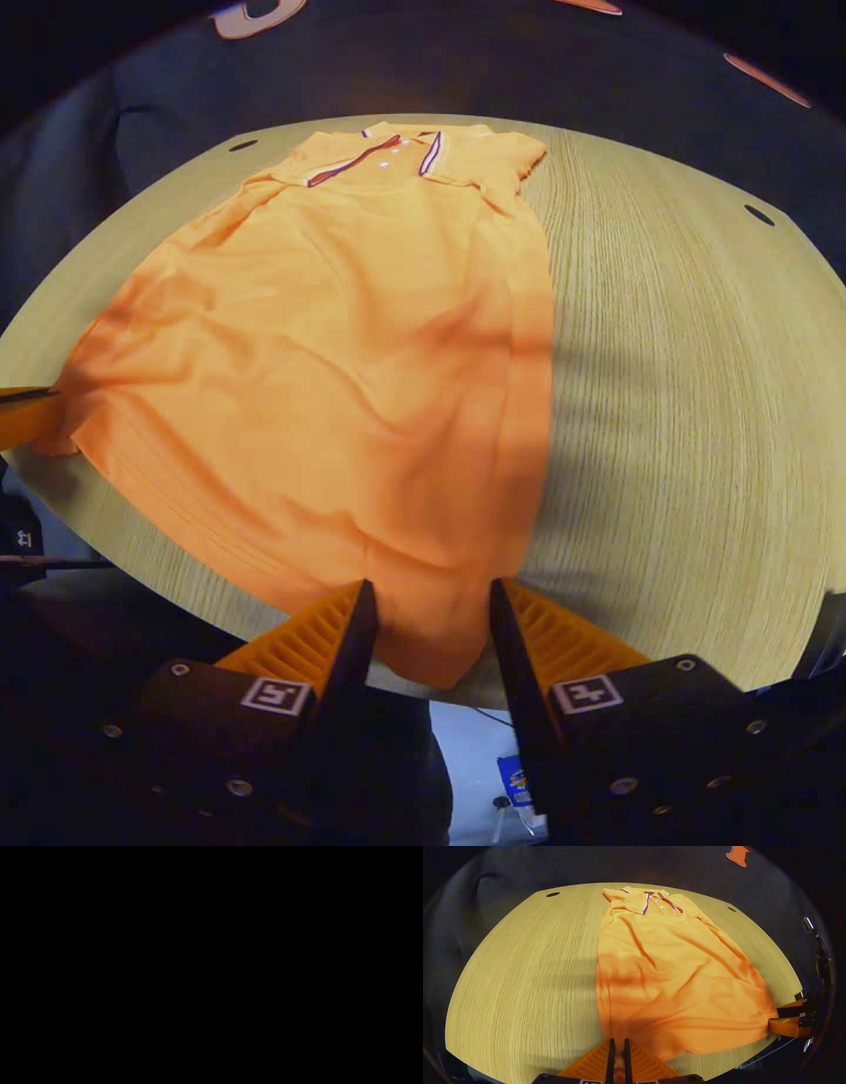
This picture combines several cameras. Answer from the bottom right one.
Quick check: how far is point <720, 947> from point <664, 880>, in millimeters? 565 millimeters
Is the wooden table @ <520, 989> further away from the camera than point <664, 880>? no
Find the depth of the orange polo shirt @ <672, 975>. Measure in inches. 7.9 inches
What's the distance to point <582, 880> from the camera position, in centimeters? 56.0 centimeters
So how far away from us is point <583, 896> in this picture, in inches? 16.7 inches
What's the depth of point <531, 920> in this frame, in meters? 0.295 meters
